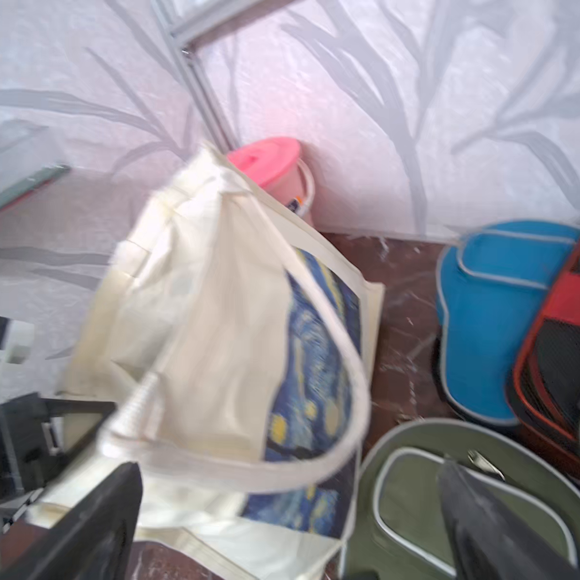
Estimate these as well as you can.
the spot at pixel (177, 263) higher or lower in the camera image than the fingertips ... Higher
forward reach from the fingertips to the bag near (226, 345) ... 9.2 centimetres
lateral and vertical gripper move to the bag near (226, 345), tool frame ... Left: 3.6 centimetres, then down: 2.2 centimetres
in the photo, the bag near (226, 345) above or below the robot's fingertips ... Above
